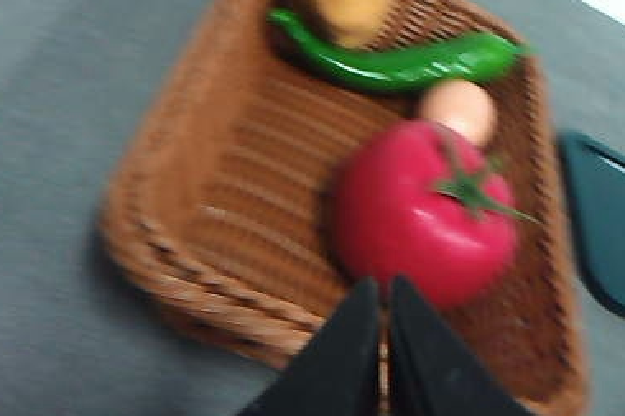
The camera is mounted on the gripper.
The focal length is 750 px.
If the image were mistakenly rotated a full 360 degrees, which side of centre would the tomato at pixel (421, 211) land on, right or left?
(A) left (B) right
B
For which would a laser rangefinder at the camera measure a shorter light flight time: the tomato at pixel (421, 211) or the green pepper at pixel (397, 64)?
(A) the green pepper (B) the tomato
B
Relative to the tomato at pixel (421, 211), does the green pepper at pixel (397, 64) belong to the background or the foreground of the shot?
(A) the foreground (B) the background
B
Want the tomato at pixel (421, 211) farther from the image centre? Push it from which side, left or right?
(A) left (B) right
A
